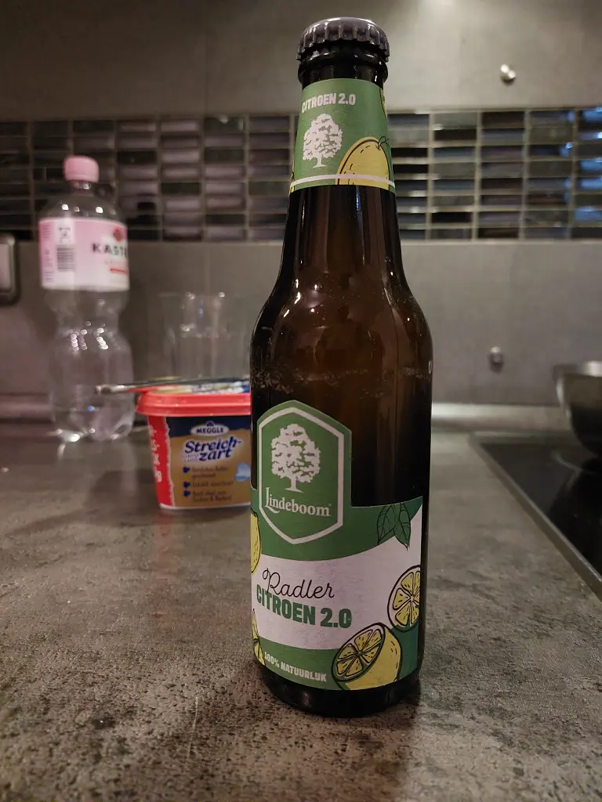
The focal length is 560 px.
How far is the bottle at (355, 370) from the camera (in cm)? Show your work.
Edge pixels: (342, 17), (342, 718)
True span ≈ 23.7 cm
Span in pixels = 718 - 17 = 701 px
Depth = focal length × true span / span in pixels = 560 × 23.7 / 701 = 18.9 cm
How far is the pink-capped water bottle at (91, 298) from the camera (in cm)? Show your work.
Edge pixels: (78, 155), (93, 439)
True span ≈ 30.0 cm
Span in pixels = √((93 - 78)² + (439 - 155)²) = 284 px
Depth = focal length × true span / span in pixels = 560 × 30.0 / 284 = 59.2 cm
